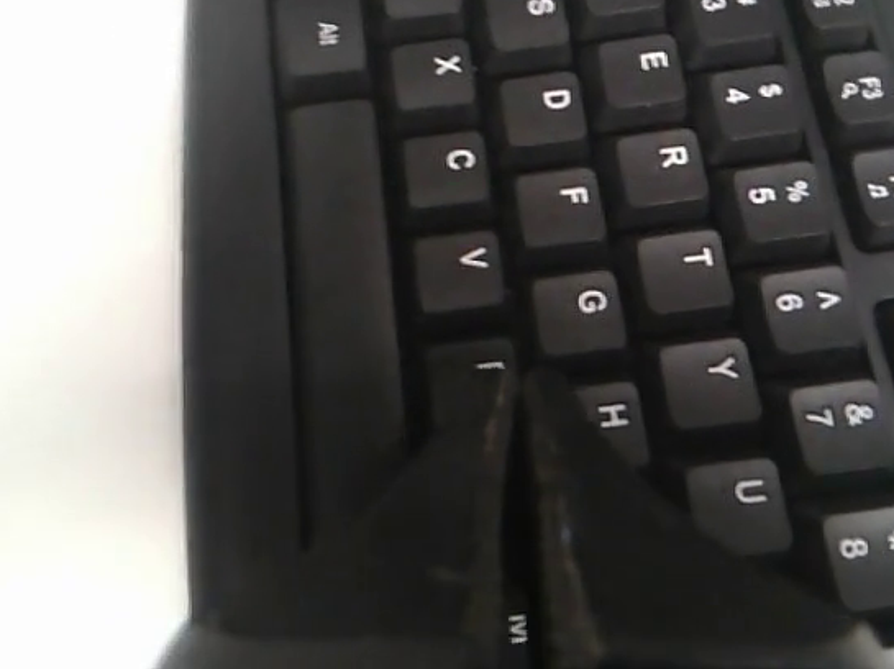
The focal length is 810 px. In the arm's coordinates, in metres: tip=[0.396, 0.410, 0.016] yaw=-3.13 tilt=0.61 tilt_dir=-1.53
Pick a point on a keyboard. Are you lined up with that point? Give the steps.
Keyboard: pixel (642, 63)
Spot straight below the gripper: (517, 468)
Offset right in the image ≈ 0.023 m
Offset up in the image ≈ 0.073 m
Image right, in the arm's axes = (cos(yaw), sin(yaw)) = (cos(-3.13), sin(-3.13)) = (-1.000, -0.012)
Image up, in the arm's axes = (-sin(yaw), cos(yaw)) = (0.012, -1.000)
Move = offset right × image right + offset up × image up = 0.023 × (-1.000, -0.012) + 0.073 × (0.012, -1.000) = (-0.022, -0.073) m
New position = tip + move = (0.396, 0.410) + (-0.022, -0.073) = (0.374, 0.337) m
Distance to move = √((-0.022)² + (-0.073)²) = 0.076 m
Lined up (within 0.02 m)? 0.076 ≥ 0.02, so no
